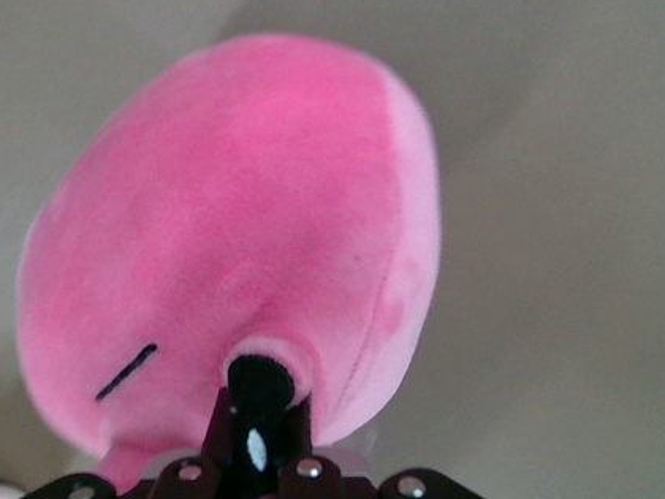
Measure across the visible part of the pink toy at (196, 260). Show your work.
Actual size ≈ 14.2 cm
Edge pixels: (19, 302), (437, 204)
Apparent size = √((437 - 19)² + (302 - 204)²) = 429 px
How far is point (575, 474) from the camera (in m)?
0.460
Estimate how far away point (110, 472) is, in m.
0.174
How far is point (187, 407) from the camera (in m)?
0.174
